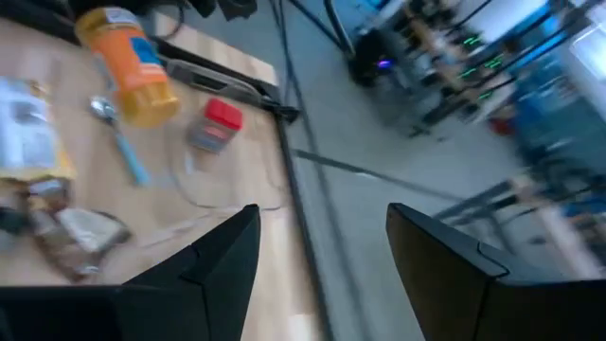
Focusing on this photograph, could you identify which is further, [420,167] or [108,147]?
[420,167]

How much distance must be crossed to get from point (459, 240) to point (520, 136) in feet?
17.353

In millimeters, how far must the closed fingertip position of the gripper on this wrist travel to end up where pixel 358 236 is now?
2148

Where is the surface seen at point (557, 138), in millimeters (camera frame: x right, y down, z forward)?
(3372, -389, 4025)

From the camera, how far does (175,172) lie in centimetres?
49.9

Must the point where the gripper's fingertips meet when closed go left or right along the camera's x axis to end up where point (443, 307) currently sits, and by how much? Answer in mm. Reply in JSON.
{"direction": "right", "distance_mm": 24}

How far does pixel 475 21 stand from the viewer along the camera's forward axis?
3.796m

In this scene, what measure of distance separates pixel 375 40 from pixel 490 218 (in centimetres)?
222.4

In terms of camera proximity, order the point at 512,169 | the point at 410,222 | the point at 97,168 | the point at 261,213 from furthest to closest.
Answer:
the point at 512,169 → the point at 261,213 → the point at 97,168 → the point at 410,222

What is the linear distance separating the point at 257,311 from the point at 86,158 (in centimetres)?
32.7

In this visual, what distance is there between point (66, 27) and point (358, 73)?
3.427 m

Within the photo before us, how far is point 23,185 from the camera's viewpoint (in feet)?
1.121

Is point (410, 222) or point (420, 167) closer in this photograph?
point (410, 222)

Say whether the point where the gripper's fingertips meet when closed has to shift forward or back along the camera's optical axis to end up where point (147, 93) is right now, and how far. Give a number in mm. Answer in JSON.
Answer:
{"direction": "forward", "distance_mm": 129}

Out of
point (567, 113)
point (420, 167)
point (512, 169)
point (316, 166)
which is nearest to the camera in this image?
point (316, 166)

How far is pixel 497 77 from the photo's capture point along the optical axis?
3.374 metres

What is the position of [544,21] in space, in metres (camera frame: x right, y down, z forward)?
(2.791, -1.682, 3.501)

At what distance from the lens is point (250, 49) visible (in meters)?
2.526

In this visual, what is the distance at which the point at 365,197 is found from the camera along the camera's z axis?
2.499 meters

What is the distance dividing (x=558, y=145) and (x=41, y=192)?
5.202 m

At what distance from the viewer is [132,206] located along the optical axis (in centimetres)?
42.8

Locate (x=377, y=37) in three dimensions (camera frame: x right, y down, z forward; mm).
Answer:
(863, -1485, 3492)

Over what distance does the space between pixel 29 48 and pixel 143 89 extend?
36.0 cm

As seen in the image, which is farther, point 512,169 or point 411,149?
point 512,169

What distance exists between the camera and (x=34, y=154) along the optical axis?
35.7 centimetres

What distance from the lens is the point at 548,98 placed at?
4.039 m

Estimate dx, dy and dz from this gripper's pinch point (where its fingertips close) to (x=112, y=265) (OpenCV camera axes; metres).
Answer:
(-0.243, 0.101, 0.267)
